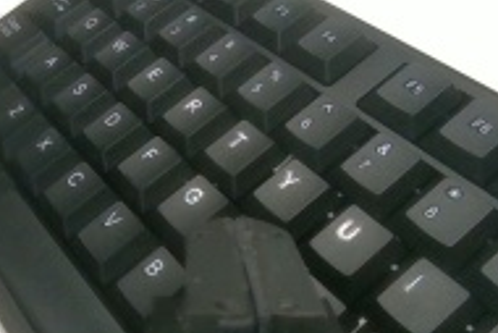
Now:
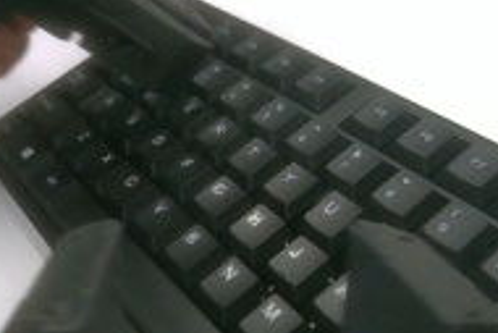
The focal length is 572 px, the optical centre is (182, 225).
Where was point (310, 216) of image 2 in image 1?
[318, 241]
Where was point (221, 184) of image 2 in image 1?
[196, 189]
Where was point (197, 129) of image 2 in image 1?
[164, 105]
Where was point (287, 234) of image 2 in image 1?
hidden
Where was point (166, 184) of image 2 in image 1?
[121, 185]
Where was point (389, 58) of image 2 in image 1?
[417, 4]
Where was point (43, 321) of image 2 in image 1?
on the gripper
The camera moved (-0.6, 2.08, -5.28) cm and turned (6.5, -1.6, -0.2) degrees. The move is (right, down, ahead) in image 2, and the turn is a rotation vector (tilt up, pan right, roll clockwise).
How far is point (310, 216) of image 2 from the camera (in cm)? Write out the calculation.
Same point in image 1: (318, 241)
Lens distortion: small
Without the rotation = (318, 241) rotated by (-6.5, 1.6, 0.2) degrees = (336, 307)
Parallax in y = 307 − 216 = 91 px
Pixels from centre = 307 − 225 = 82 px
Depth = (focal length × move down − pixels from centre × move ahead) / parallax = (572 × 2.08 − 82 × (-5.28)) / 91 = (1189.76 − (-432.96)) / 91 = 1622.72 / 91 = 17.8 cm
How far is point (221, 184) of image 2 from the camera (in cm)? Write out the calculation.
Same point in image 1: (196, 189)
Lens distortion: small
Without the rotation = (196, 189) rotated by (-6.5, 1.6, 0.2) degrees = (212, 254)
Parallax in y = 254 − 184 = 70 px
Pixels from centre = 254 − 225 = 29 px
Depth = (focal length × move down − pixels from centre × move ahead) / parallax = (572 × 2.08 − 29 × (-5.28)) / 70 = (1189.76 − (-153.12)) / 70 = 1342.88 / 70 = 19.2 cm
